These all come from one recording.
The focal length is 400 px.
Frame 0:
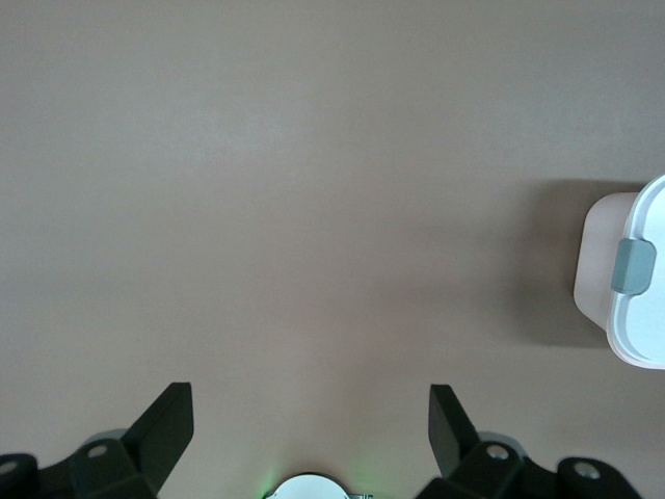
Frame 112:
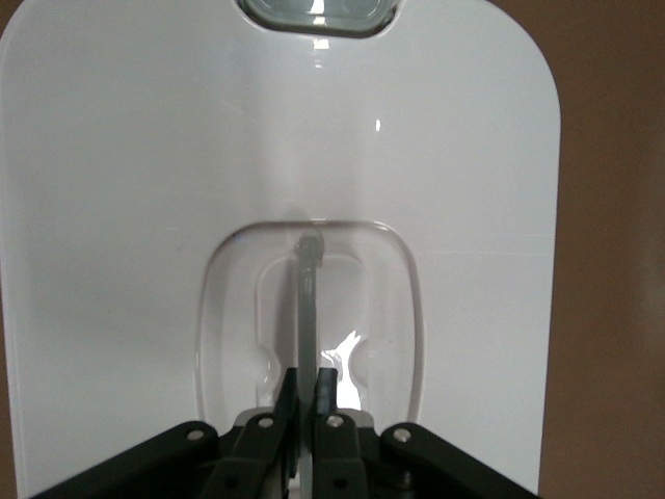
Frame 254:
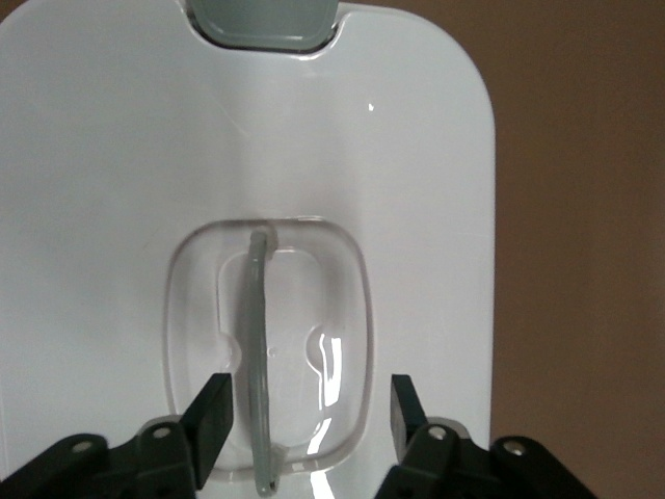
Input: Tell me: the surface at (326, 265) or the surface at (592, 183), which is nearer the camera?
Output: the surface at (326, 265)
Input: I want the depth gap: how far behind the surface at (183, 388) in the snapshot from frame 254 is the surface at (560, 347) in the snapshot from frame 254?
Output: approximately 8.4 inches
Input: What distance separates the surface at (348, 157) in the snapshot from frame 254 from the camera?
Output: approximately 7.4 inches
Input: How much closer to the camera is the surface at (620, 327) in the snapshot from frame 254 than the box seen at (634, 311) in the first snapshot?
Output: 2.6 inches
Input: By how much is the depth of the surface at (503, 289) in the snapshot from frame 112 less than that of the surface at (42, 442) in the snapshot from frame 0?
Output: 19.9 inches
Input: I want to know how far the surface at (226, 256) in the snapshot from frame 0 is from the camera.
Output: approximately 25.2 inches
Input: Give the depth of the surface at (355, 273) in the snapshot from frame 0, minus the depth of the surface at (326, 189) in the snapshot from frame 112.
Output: 17.2 inches
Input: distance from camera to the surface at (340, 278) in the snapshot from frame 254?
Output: approximately 7.7 inches
